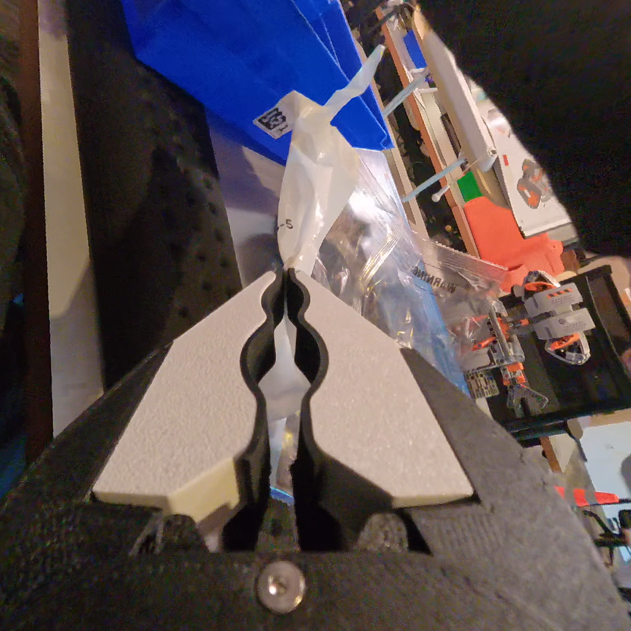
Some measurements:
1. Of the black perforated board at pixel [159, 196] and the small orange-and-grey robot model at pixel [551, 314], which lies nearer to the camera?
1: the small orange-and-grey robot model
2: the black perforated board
2
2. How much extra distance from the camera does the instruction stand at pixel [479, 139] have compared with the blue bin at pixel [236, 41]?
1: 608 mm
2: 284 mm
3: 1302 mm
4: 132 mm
2
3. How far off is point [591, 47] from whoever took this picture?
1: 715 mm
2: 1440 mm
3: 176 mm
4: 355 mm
3
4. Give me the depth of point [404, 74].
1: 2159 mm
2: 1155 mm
1
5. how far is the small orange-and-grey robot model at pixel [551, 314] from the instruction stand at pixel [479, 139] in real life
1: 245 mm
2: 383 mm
1
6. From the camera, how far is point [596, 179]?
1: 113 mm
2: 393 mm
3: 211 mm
3
